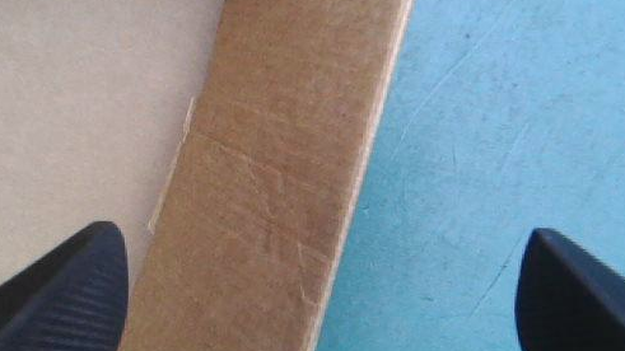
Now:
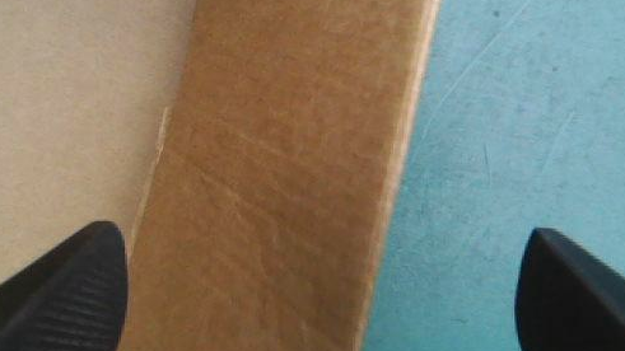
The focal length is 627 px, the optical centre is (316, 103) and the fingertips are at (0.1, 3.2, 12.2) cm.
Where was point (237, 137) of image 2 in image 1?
[252, 113]
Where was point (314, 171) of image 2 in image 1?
[312, 130]
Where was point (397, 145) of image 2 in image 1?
[376, 105]
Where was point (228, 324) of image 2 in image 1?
[239, 255]
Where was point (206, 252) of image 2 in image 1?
[223, 205]
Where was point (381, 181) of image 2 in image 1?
[362, 132]
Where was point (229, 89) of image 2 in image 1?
[247, 77]
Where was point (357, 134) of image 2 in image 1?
[346, 99]
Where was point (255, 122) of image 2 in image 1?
[267, 100]
